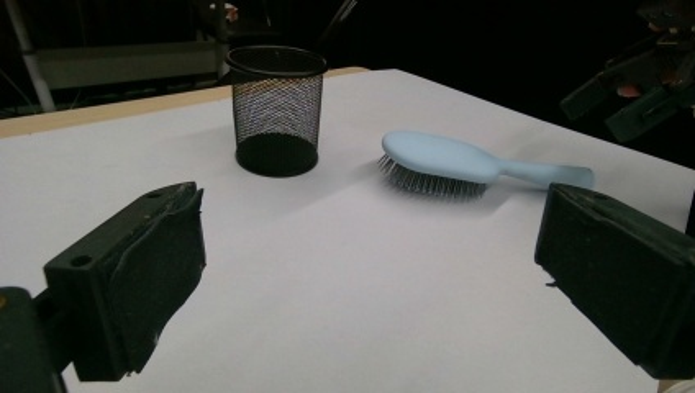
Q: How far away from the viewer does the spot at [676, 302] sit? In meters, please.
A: 0.063 meters.
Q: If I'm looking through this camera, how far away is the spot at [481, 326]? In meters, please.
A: 0.223 meters.
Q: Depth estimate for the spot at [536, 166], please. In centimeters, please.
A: 35.7 centimeters.
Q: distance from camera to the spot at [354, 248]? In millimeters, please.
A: 268 millimeters.
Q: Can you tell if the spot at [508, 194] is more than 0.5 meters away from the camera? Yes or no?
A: No.
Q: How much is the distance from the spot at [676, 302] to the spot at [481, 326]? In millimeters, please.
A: 174 millimeters.
